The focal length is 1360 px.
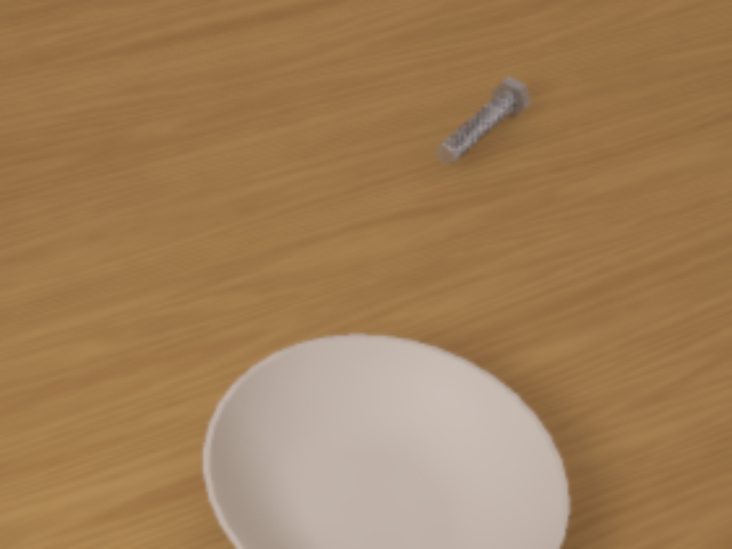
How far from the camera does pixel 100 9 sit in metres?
1.027

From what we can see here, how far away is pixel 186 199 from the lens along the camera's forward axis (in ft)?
2.881

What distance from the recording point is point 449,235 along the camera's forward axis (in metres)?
0.886

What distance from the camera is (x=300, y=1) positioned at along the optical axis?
1068 millimetres

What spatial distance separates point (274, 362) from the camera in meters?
0.734

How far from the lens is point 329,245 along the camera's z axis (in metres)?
0.864

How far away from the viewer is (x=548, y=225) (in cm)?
90.7

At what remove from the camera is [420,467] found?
741mm
